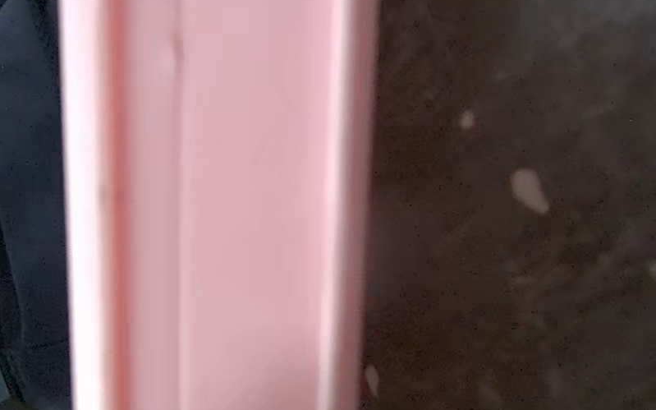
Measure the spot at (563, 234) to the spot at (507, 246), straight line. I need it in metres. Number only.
0.01

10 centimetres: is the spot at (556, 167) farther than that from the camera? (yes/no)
no

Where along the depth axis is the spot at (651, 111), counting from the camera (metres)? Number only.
0.07

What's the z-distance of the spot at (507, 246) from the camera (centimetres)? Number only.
9

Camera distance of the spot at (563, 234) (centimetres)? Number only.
8

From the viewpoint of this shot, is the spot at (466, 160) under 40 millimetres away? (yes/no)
no

